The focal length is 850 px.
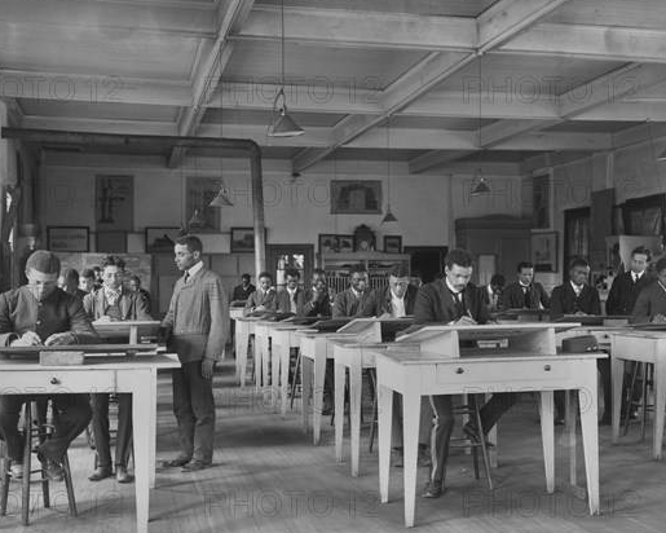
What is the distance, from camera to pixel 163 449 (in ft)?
22.6

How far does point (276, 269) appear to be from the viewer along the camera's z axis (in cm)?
1945

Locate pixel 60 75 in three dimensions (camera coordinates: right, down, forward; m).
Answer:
(-3.69, -2.58, 11.55)

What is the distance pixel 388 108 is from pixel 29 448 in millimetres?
9148

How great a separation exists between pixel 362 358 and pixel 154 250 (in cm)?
1328

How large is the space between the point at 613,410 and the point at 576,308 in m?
2.37

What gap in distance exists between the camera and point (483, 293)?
19.4ft

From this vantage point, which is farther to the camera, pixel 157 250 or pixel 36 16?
pixel 157 250

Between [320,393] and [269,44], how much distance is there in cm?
503

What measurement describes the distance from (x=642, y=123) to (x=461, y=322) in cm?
1190

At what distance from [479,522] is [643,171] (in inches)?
486

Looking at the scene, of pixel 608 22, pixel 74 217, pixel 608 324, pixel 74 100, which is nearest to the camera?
pixel 608 324

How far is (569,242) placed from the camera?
59.3ft

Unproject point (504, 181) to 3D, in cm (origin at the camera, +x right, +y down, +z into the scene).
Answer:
(412, -203, 2047)

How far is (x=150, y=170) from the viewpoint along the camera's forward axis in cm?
1878

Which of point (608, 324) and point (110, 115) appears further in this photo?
point (110, 115)

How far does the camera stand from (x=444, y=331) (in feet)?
15.3

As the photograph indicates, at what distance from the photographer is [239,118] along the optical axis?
15.1m

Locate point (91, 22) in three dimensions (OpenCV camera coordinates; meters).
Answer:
(-2.36, -2.38, 8.37)

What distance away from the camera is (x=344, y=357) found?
6115 millimetres

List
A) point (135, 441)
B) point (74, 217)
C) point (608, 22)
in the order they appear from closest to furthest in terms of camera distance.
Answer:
point (135, 441) < point (608, 22) < point (74, 217)

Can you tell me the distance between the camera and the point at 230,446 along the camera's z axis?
6.92 m

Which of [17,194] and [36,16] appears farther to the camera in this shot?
[17,194]
